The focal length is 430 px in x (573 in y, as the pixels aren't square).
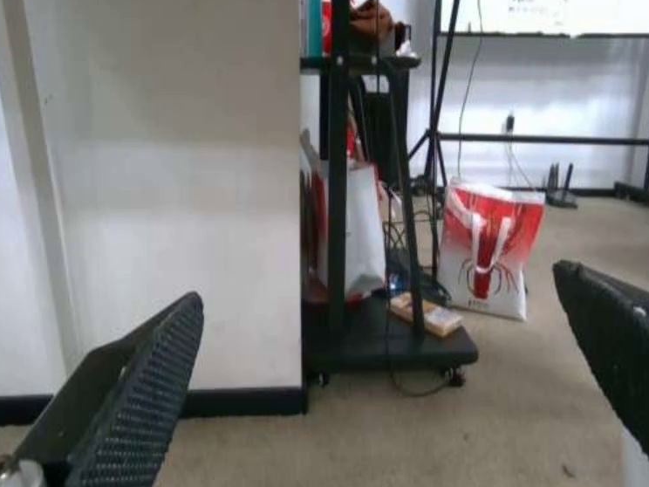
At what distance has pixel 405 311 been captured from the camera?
3.627 ft

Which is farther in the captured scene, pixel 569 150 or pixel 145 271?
pixel 569 150

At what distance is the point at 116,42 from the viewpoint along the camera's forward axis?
73.3 cm

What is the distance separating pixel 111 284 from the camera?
32.25 inches

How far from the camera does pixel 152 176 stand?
0.783m

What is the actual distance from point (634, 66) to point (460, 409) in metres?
2.837

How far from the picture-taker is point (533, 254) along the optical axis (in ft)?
6.012

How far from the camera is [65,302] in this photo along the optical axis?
76.2cm

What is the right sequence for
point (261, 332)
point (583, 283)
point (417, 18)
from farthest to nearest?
point (417, 18) > point (261, 332) > point (583, 283)

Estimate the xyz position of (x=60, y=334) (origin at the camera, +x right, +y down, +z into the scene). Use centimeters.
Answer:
(-45.8, 12.0, 74.6)

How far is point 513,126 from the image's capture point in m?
2.830

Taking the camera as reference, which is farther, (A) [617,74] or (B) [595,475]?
(A) [617,74]

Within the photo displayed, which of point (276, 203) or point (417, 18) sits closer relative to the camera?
point (276, 203)

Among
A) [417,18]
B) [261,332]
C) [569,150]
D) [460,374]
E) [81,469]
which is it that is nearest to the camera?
[81,469]

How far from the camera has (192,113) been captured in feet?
2.511

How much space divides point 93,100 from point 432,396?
2.672ft

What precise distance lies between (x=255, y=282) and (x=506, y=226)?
2.594ft

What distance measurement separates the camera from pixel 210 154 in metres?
0.782

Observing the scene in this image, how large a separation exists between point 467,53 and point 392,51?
202.3 cm

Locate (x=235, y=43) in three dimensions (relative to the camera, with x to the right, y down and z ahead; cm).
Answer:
(-15.2, -26.0, 74.7)

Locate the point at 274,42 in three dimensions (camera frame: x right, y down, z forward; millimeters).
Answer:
(-87, -263, 752)

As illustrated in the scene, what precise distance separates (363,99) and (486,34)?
75.5 cm

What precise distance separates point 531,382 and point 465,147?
2.014 meters
